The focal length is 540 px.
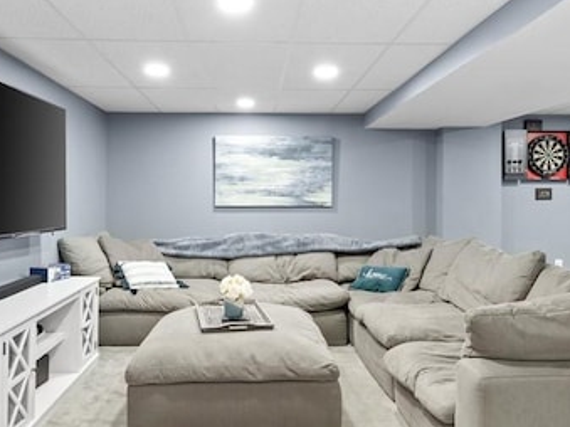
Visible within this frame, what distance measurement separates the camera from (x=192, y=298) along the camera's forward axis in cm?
475

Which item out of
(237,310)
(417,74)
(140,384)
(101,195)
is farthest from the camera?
(101,195)

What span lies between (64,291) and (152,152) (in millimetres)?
2847

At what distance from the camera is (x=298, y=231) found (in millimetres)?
6263

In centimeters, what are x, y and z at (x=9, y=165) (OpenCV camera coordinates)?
(-171, -30, 331)

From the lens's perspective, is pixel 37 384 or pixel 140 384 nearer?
pixel 140 384

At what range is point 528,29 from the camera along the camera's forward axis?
8.70 ft

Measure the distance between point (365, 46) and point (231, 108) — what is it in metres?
2.63

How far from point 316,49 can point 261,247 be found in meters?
2.69

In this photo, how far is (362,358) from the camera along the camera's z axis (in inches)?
169

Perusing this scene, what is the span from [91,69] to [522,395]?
3634 millimetres

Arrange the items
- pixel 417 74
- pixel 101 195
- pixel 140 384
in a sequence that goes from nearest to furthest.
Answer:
pixel 140 384, pixel 417 74, pixel 101 195

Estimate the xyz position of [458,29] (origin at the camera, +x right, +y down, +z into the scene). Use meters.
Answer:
(1.01, -1.07, 3.17)

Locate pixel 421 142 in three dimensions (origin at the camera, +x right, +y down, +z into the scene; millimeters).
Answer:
(1593, -842, 6380)

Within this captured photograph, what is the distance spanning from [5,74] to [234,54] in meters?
1.60

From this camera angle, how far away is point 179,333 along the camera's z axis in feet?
10.4

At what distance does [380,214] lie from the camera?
20.9 ft

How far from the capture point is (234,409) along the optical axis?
2890mm

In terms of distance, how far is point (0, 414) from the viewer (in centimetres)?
251

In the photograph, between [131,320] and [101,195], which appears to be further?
[101,195]

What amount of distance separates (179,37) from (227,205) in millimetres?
3053

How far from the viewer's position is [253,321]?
339 centimetres

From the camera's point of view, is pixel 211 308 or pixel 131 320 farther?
pixel 131 320
